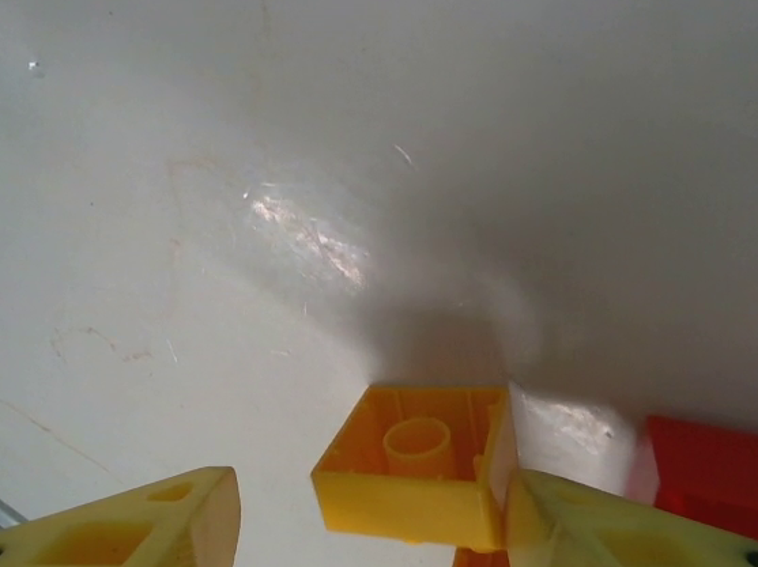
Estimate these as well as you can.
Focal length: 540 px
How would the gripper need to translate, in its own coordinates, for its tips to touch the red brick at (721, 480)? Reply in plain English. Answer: 5.5 cm to the right, 1.0 cm up and 0.6 cm back in the hand's frame.
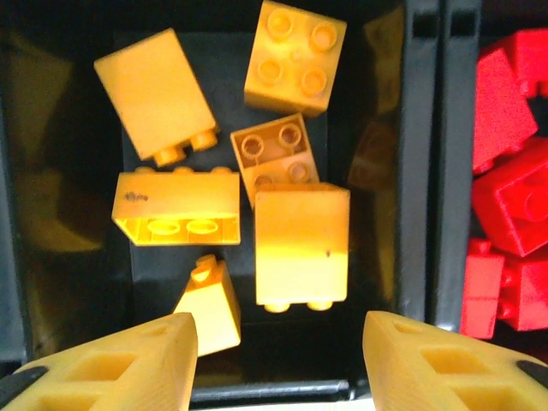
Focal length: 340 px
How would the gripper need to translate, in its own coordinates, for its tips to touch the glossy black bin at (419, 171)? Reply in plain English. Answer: 3.8 cm to the right, 4.0 cm up and 1.8 cm forward in the hand's frame.
